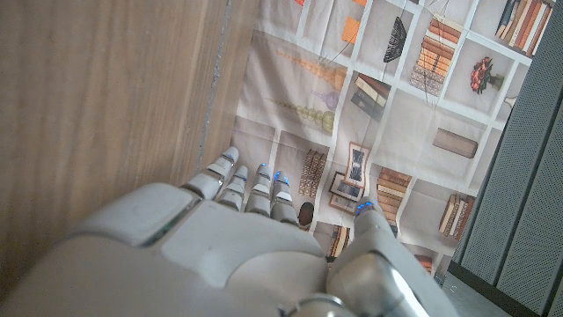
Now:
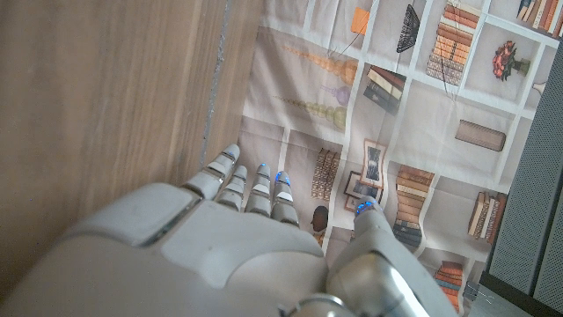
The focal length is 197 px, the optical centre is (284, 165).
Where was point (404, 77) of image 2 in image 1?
[389, 86]
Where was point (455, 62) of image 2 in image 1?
[437, 74]
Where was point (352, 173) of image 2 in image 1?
[337, 174]
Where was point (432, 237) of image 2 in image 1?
[406, 233]
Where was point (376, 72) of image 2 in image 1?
[364, 80]
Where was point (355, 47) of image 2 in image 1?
[345, 55]
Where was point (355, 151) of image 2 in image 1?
[341, 153]
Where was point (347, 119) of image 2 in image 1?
[335, 123]
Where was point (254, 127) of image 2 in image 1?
[247, 126]
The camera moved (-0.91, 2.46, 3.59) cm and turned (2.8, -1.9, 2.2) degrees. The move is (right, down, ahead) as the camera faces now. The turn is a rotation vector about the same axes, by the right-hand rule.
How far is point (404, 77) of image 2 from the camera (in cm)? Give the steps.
Match in image 1: (389, 86)
Lens distortion: small, but non-square pixels can throw off triangulation
Estimated depth ≈ 52.5 cm
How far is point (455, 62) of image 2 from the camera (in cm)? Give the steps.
Match in image 1: (437, 74)
Lens distortion: small, but non-square pixels can throw off triangulation
Estimated depth ≈ 53.1 cm
